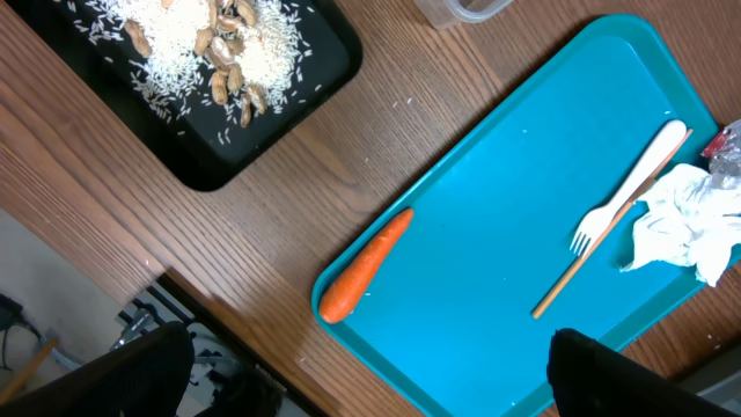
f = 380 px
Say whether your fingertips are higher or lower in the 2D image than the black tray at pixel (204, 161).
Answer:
lower
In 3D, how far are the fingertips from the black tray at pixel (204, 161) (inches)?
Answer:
11.8 inches
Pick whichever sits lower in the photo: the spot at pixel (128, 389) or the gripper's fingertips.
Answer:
the spot at pixel (128, 389)
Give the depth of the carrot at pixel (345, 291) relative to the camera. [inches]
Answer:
14.1 inches
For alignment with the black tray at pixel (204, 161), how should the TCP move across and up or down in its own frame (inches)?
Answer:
6.0 inches to the left / 1.5 inches down
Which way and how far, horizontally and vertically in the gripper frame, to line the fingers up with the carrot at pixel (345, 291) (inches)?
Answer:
1.0 inches to the left / 6.1 inches down
